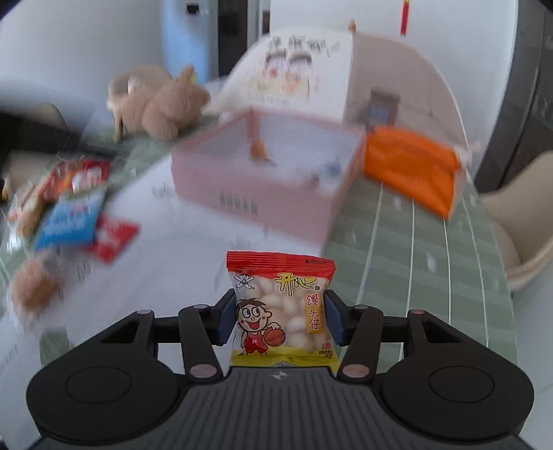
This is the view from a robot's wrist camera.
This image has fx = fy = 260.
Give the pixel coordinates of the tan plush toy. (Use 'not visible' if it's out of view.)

<165, 107>

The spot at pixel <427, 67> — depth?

454 millimeters

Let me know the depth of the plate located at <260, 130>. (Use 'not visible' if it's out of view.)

not visible

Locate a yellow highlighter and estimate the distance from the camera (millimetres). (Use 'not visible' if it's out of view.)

not visible

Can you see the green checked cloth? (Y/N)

Y

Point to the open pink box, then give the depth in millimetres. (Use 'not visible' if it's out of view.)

<262, 187>, 251 millimeters

